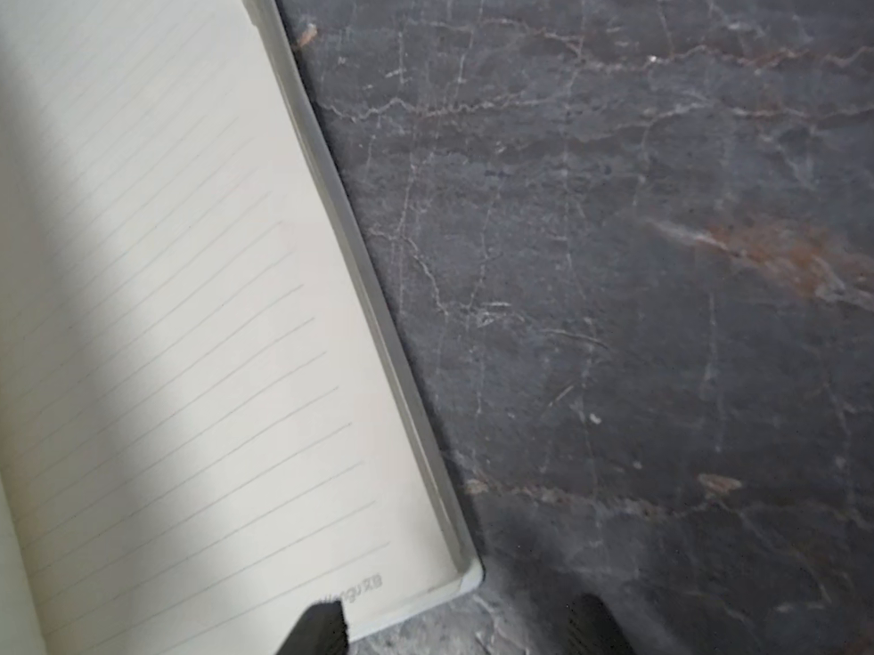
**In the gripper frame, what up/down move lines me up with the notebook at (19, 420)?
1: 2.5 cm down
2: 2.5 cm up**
1

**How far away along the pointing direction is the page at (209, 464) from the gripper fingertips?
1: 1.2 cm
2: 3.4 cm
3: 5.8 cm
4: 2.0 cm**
3

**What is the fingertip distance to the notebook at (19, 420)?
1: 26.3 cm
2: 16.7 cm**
2

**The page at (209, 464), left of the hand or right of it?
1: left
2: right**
1

